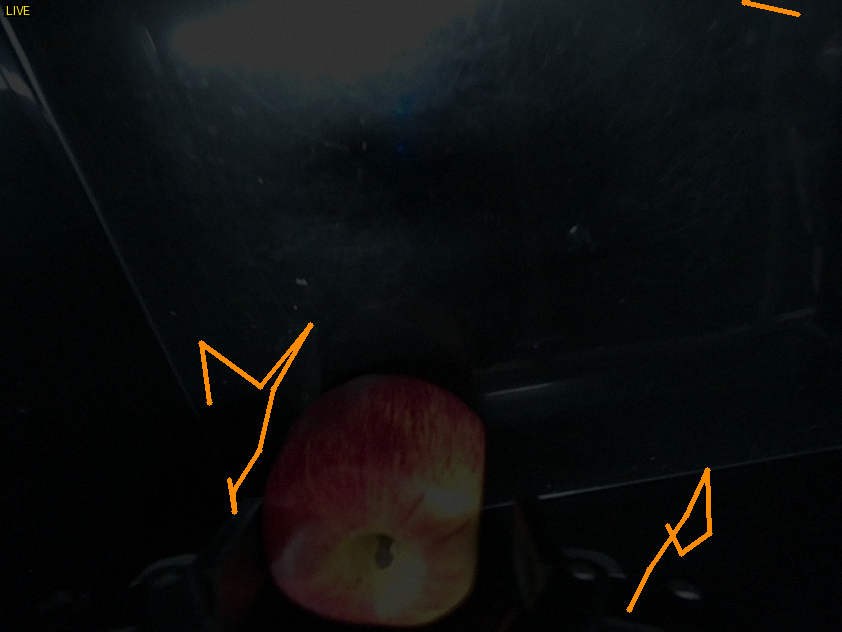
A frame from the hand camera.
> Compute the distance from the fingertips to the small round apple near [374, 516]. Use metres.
0.032 m
